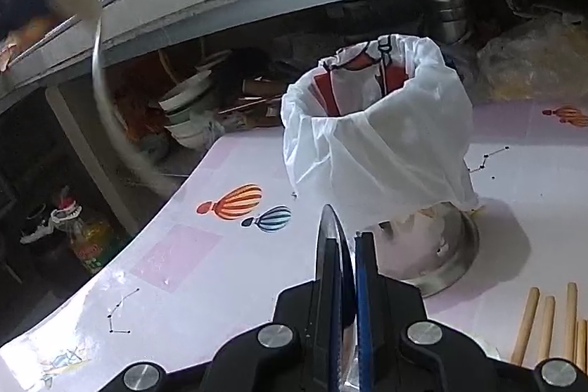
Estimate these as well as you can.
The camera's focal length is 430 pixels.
what is distance of the white plastic bag located at x=385, y=131 to the camera
Use a full sentence. From where the picture was taken, the white plastic bag located at x=385, y=131 is about 25.9 centimetres away.
Is the white plastic bag located at x=385, y=131's width bigger than 20 centimetres? No.
how far away is the steel holder located at x=440, y=251 from the camera in this shot
Use a full sentence. The steel holder located at x=440, y=251 lies at roughly 32.7 centimetres from the camera.
